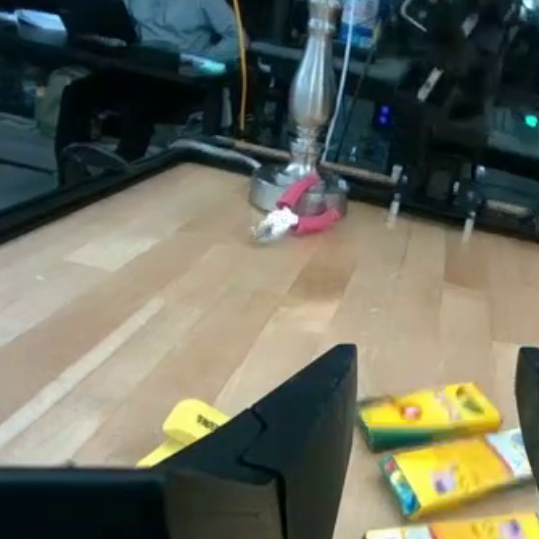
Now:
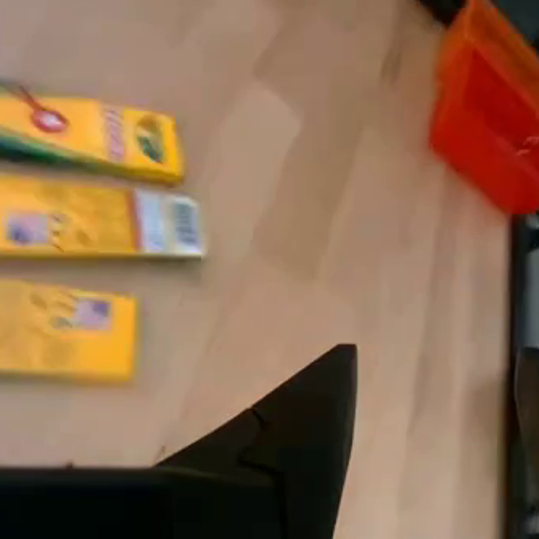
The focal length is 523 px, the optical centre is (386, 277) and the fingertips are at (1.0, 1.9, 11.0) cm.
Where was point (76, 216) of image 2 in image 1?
[464, 463]
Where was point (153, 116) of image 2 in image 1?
[462, 385]
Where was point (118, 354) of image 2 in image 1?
out of view
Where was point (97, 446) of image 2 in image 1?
out of view
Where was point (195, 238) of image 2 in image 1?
[528, 458]
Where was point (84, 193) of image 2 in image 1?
[458, 447]
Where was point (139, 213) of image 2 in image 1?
[495, 448]
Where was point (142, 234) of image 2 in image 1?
[507, 461]
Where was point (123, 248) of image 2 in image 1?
[501, 476]
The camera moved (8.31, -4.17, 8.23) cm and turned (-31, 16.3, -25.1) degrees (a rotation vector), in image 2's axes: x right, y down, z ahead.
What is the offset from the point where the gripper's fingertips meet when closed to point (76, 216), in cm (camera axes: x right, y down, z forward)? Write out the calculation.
Match in image 1: (464, 463)
Lens distortion: small
Without the rotation = (464, 463) rotated by (31, -16.3, 25.1) degrees = (293, 161)
Parallax in x = 293 - 76 = 217 px
Pixels from centre = 293 - 386 = -93 px
Depth = (focal length * move right - pixels from centre * move ahead) / parallax = (523 * 8.31 - (-93) * 8.23) / 217 = (4346.13 - (-765.39)) / 217 = 5111.52 / 217 = 23.6 cm
Right of the camera = (x - centre x) * depth / focal length = (76 - 386) * 23.6 / 523 = -14.0 cm
Down from the camera = (y - centre y) * depth / focal length = (216 - 277) * 23.6 / 523 = -2.8 cm
Offset = (right, down, depth) - fingertips = (-14.0, -2.8, 23.6) - (1.0, 1.9, 11.0) = (-15.0, -4.7, 12.6) cm
Would closing now pinch that exact spot? no
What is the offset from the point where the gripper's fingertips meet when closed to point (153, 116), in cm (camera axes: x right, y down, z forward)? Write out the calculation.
Match in image 1: (462, 385)
Lens distortion: small
Without the rotation = (462, 385) rotated by (31, -16.3, 25.1) degrees = (323, 90)
Parallax in x = 323 - 153 = 170 px
Pixels from centre = 323 - 386 = -63 px
Depth = (focal length * move right - pixels from centre * move ahead) / parallax = (523 * 8.31 - (-63) * 8.23) / 170 = (4346.13 - (-518.49)) / 170 = 4864.62 / 170 = 28.6 cm
Right of the camera = (x - centre x) * depth / focal length = (153 - 386) * 28.6 / 523 = -12.7 cm
Down from the camera = (y - centre y) * depth / focal length = (116 - 277) * 28.6 / 523 = -8.8 cm
Offset = (right, down, depth) - fingertips = (-12.7, -8.8, 28.6) - (1.0, 1.9, 11.0) = (-13.7, -10.7, 17.6) cm
Would closing now pinch that exact spot? no
